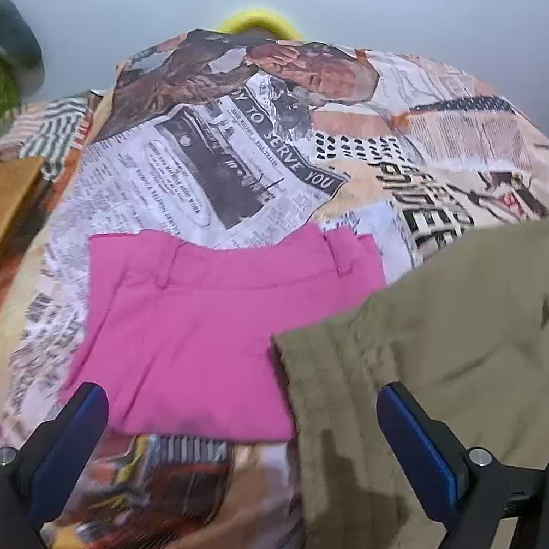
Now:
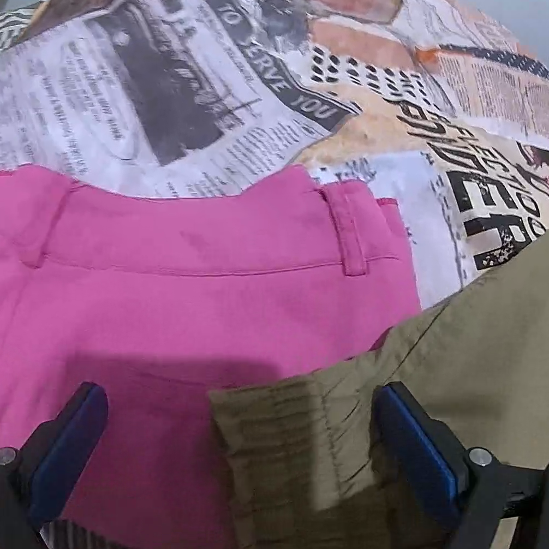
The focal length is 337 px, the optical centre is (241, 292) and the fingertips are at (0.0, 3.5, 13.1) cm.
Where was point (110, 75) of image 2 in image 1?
[184, 168]
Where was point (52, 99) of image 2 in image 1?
[148, 186]
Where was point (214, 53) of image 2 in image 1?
[248, 146]
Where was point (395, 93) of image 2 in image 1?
[377, 157]
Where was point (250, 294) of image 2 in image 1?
[290, 294]
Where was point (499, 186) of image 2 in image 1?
[440, 212]
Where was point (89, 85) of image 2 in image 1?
[171, 177]
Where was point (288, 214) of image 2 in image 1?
[308, 250]
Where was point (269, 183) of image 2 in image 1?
[295, 235]
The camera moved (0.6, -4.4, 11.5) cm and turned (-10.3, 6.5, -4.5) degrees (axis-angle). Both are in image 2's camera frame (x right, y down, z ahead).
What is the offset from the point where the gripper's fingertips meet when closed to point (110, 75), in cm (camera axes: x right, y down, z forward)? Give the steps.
Match in image 1: (184, 168)
Lens distortion: too large to triangulate
Depth ≈ 18.5 cm
Right of the camera ≈ -9.1 cm
Down from the camera ≈ -15.1 cm
From the fingertips = (right, down, depth) − fingertips = (-9.1, -15.1, 18.5) − (0.0, 3.5, 13.1) = (-9.1, -18.6, 5.4) cm
Would closing now pinch that exact spot? no
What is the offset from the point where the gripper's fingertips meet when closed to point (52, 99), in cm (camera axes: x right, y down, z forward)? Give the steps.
Match in image 1: (148, 186)
Lens distortion: too large to triangulate
Depth ≈ 17.1 cm
Right of the camera ≈ -12.7 cm
Down from the camera ≈ -12.9 cm
From the fingertips = (right, down, depth) − fingertips = (-12.7, -12.9, 17.1) − (0.0, 3.5, 13.1) = (-12.7, -16.4, 4.0) cm
Would closing now pinch that exact spot? no
